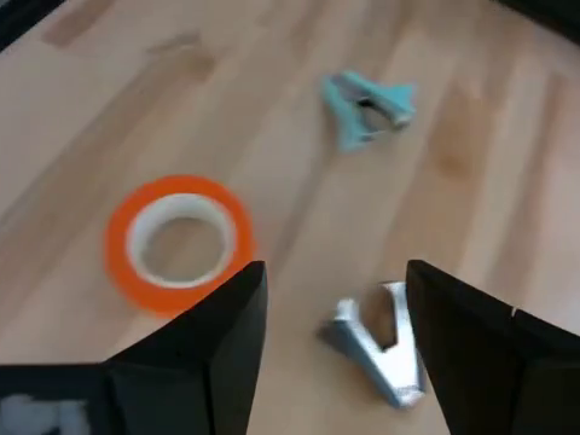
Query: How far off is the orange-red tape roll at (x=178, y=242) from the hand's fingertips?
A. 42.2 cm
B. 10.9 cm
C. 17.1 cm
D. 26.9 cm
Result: B.
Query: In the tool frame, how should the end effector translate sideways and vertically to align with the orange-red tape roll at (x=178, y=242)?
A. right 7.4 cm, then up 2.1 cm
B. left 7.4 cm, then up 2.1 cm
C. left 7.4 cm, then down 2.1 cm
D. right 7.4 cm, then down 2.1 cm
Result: C.
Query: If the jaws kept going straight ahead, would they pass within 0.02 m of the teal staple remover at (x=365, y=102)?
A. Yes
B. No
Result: B.
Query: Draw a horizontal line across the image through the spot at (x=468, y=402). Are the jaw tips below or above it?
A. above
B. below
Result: A.
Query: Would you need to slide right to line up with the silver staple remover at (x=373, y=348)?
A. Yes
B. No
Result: A.
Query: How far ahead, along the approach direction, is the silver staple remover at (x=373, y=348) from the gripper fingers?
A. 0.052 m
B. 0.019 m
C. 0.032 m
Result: A.
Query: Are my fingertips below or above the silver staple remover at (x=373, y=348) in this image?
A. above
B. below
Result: A.
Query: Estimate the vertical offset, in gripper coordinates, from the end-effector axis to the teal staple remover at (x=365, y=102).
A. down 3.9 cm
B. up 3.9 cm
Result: B.
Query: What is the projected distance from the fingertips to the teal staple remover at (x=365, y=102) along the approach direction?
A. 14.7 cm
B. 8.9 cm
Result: A.
